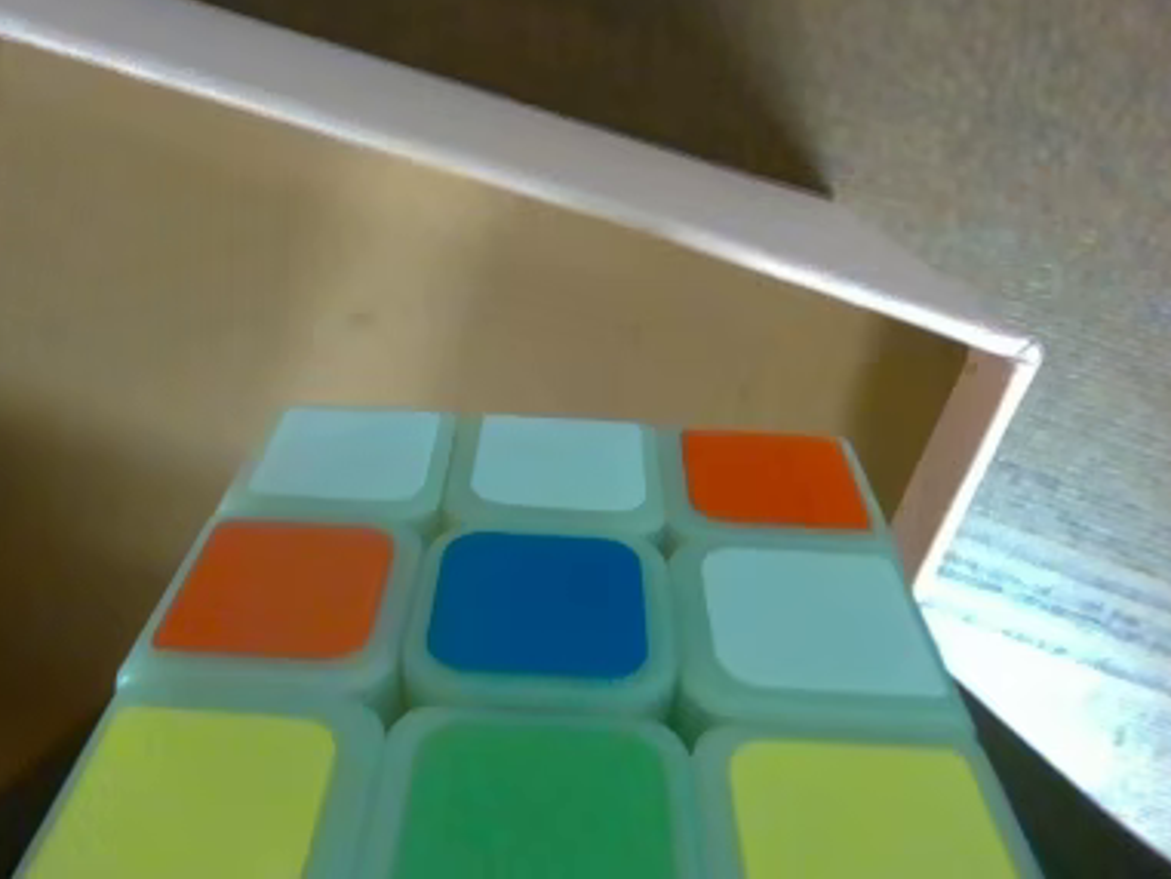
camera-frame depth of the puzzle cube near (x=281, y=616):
7.1 cm
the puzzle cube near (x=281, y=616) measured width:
1.8 cm
